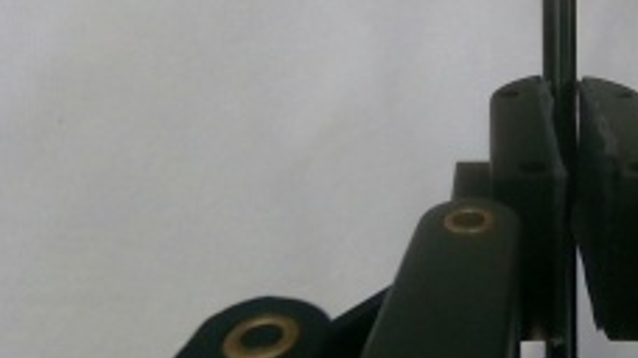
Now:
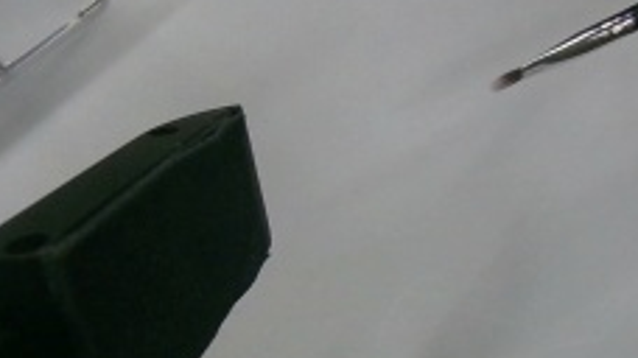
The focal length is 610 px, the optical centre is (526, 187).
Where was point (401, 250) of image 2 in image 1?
[250, 245]
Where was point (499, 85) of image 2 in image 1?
hidden
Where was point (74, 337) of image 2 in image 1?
on the gripper
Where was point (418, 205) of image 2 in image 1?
[263, 189]
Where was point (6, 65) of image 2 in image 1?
out of view
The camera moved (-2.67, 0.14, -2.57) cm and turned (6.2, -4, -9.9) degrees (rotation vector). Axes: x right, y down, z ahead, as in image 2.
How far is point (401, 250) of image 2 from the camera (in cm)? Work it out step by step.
In image 1: (250, 245)
Lens distortion: small
With the camera's turn undone = (250, 245) rotated by (-6.2, 4, 9.9) degrees = (285, 265)
Parallax in x = 285 − 401 = -116 px
Pixels from centre = 285 − 526 = -241 px
Depth = (focal length × move right − pixels from centre × move ahead) ÷ parallax = (610 × (-2.67) − (-241) × (-2.57)) ÷ (-116) = (-1628.7 − 619.37) ÷ (-116) = -2248.07 ÷ (-116) = 19.4 cm
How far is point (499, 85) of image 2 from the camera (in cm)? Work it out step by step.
In image 1: hidden, so can't triangulate
Depth ≈ 22.1 cm
